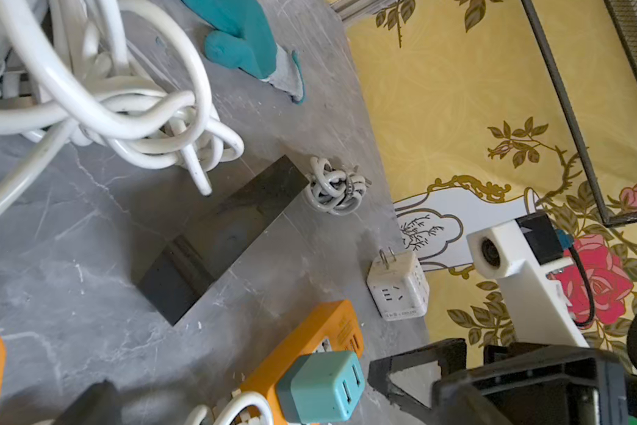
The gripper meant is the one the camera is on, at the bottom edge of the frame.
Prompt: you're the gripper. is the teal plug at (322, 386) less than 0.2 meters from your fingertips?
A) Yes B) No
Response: A

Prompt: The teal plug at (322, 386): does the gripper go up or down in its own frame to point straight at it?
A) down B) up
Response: A

